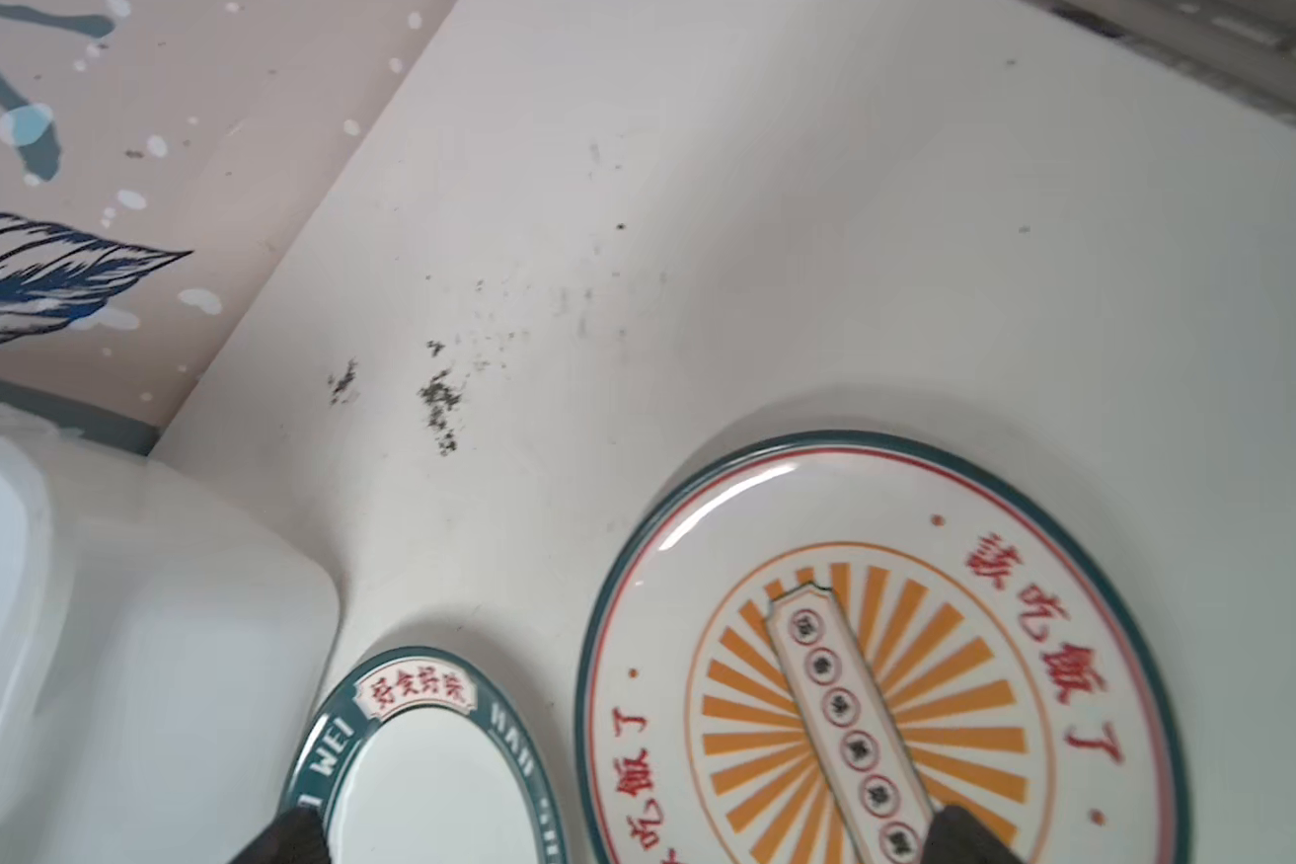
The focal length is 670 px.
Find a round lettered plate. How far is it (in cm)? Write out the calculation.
Location: (861, 651)
Edge pixels: (597, 855), (1135, 628)
Size in the image = √((1135 - 597)² + (855 - 628)²) = 584 px
Actual size ≈ 18.3 cm
Depth = focal length · actual size / size in the image = 670 · 18.3 / 584 = 21.0 cm
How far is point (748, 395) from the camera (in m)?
0.262
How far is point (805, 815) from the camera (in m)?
0.218
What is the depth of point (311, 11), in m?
0.412
